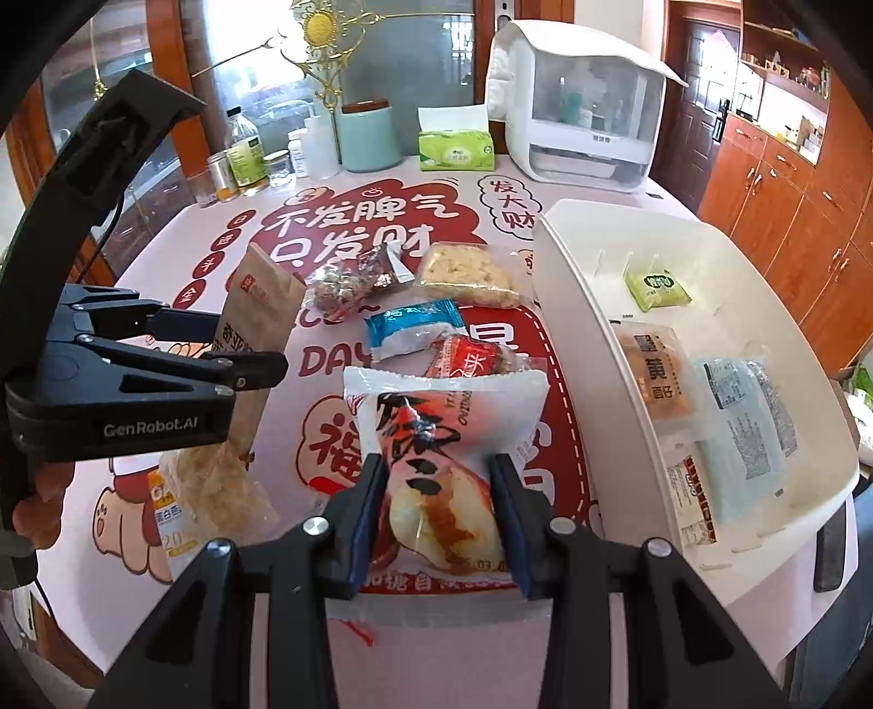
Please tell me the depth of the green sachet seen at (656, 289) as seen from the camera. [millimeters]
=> 284 mm
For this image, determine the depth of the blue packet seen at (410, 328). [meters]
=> 0.256 m
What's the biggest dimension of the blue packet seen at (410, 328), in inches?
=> 3.0 in
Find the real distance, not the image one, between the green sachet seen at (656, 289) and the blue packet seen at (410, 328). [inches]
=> 10.0 in
